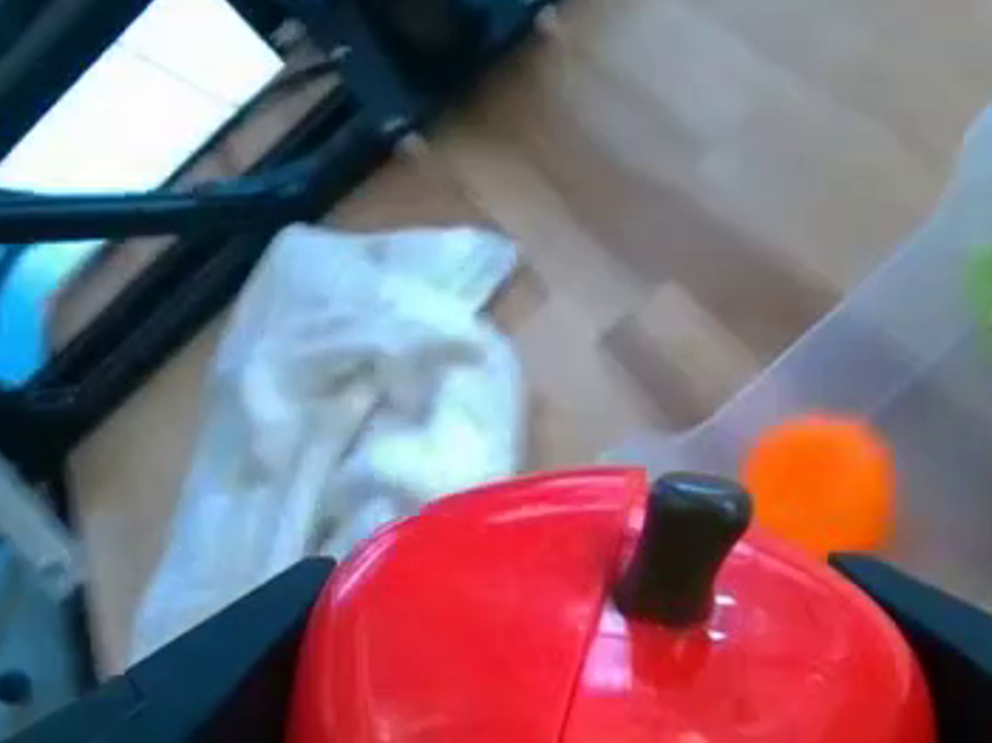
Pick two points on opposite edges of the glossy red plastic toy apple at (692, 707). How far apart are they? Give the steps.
Physical span ≈ 5.4 cm
Opposite edges: (293, 707), (931, 707)
Span in pixels = 931 − 293 = 638 px
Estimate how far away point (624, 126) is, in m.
0.464
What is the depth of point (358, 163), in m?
0.552
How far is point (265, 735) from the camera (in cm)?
8.0
